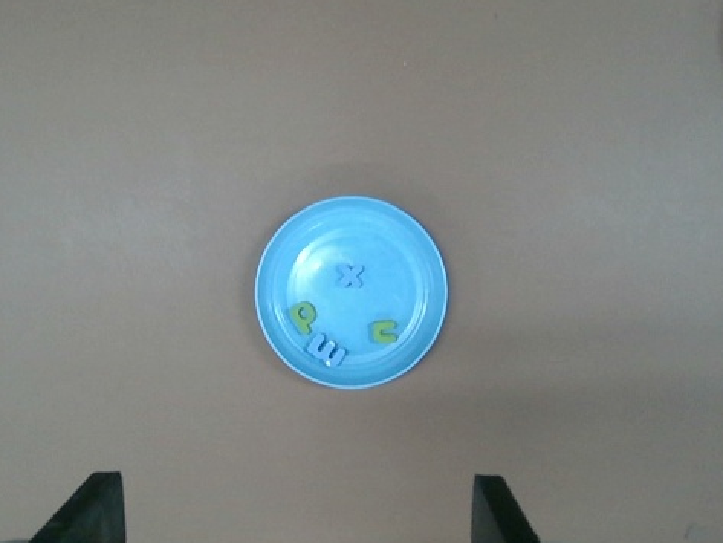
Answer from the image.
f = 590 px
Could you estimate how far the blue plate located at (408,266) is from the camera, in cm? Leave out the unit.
63.8

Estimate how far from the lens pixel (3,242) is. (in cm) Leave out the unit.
61.8

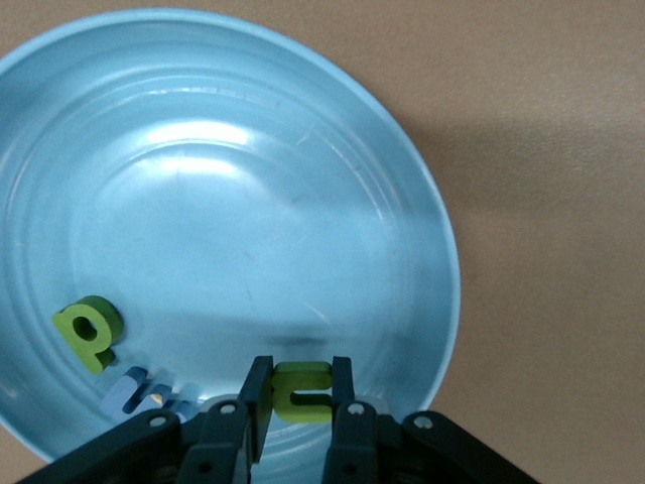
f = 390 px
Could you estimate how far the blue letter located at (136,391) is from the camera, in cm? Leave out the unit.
17.5

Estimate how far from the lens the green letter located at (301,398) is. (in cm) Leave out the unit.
15.4

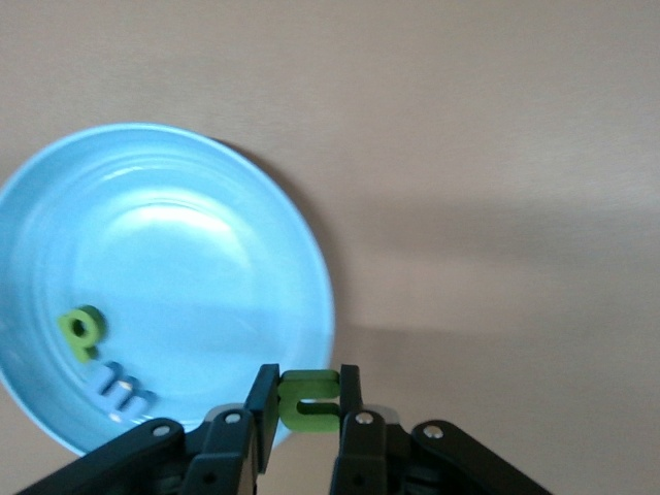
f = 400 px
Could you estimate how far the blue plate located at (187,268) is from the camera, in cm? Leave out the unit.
23.1

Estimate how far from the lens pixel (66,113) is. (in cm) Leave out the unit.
22.5

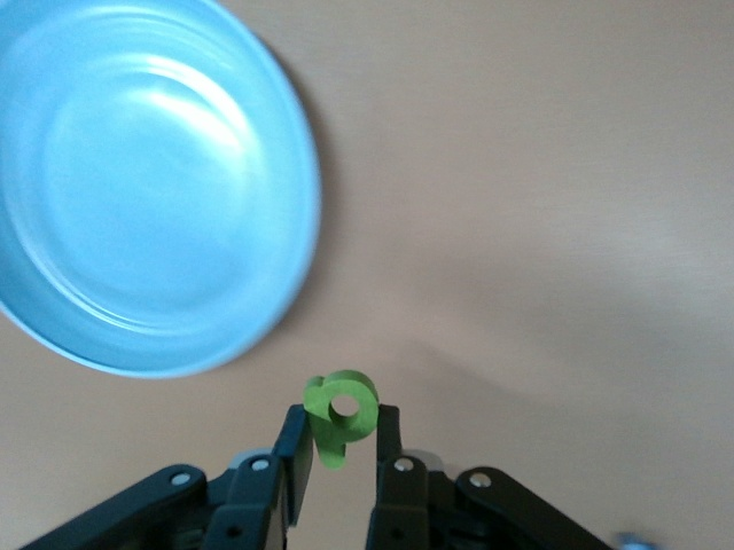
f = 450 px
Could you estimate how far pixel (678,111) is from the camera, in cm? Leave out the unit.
20.8

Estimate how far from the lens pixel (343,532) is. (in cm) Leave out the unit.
28.0

